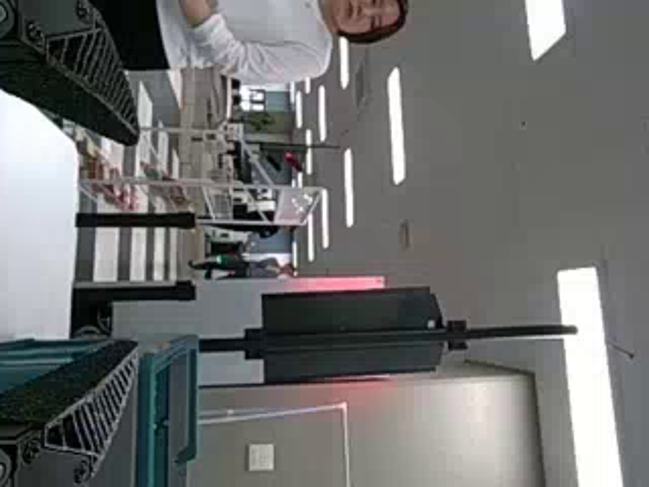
Of the pair the surface at [430, 274] and the surface at [329, 398], the one farther out is the surface at [430, 274].
From the viewpoint of this photo, the surface at [181, 457] is 0.61 m away.
The estimated depth of the surface at [17, 108] from the camera is 0.57 m.
In this image, the depth of the surface at [552, 445] is roughly 2.37 m.
From the viewpoint of this photo, the surface at [398, 408] is 2.37 m away.
